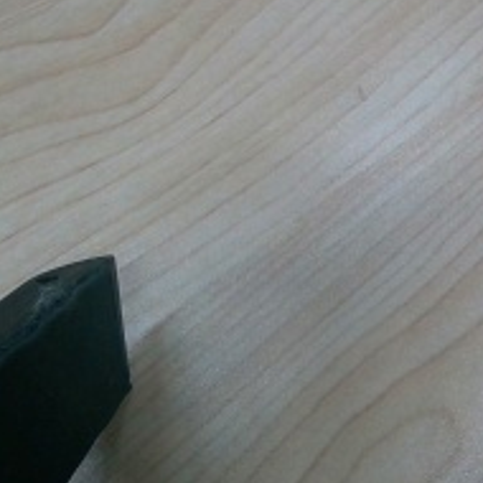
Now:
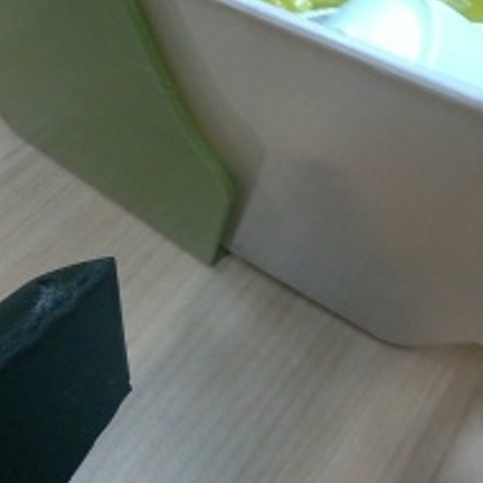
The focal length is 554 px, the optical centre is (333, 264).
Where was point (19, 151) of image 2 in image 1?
out of view
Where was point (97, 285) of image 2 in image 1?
on the gripper
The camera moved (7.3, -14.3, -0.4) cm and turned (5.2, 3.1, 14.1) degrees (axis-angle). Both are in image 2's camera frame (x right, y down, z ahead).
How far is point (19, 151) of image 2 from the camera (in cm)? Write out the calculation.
Match in image 1: out of view, so can't triangulate
Depth by eye ≈ 23.0 cm
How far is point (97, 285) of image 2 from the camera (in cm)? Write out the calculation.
Match in image 1: it moves with the camera, so can't triangulate
Depth by eye ≈ 7.8 cm
